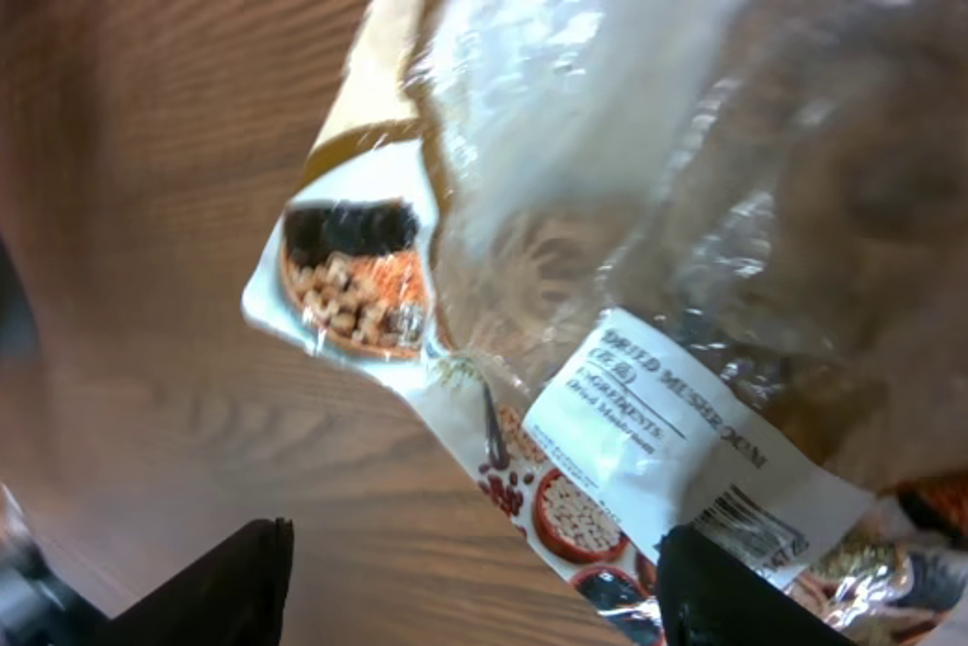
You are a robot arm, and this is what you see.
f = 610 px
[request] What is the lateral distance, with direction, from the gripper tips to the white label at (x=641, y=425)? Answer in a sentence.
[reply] Taken left-right from the claw, the white label at (x=641, y=425) is located 2.7 cm to the right.
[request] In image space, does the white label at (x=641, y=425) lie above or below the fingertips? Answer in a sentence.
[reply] The white label at (x=641, y=425) appears above the fingertips in the image.
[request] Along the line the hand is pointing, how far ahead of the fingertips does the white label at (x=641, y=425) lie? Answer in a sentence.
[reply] Along where the gripper points, the separation between its tips and the white label at (x=641, y=425) is 1.1 cm.
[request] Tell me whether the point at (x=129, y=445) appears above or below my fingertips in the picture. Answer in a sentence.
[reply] In the picture, the point at (x=129, y=445) is above the fingertips.
